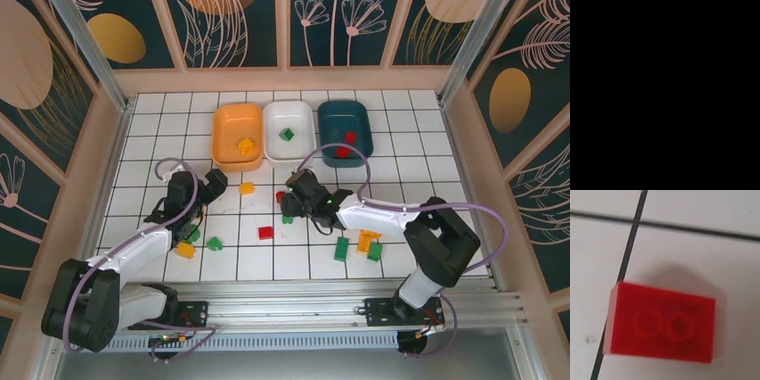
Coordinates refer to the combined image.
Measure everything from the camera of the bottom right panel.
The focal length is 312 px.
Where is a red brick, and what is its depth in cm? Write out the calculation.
Pixel: (663, 325)
Edge pixels: (658, 358), (665, 288)
Apparent span = sqrt((665 - 658)^2 + (358 - 288)^2) = 70 px
Real span ≈ 3.2 cm
Depth = focal length * real span / apparent span = 312 * 3.2 / 70 = 14.3 cm
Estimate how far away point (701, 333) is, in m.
0.148
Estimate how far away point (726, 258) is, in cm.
16.3
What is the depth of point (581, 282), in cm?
17.6
